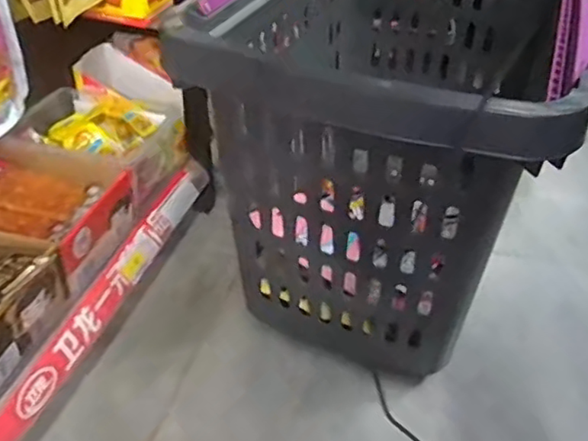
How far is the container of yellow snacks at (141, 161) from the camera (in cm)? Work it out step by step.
Endpoints: (52, 92), (172, 174)
True size ≈ 22.0 cm
Apparent size = √((172 - 52)² + (174 - 92)²) = 145 px
Focal length ≈ 600 px
Depth = focal length · true size / apparent size = 600 · 22.0 / 145 = 91.0 cm
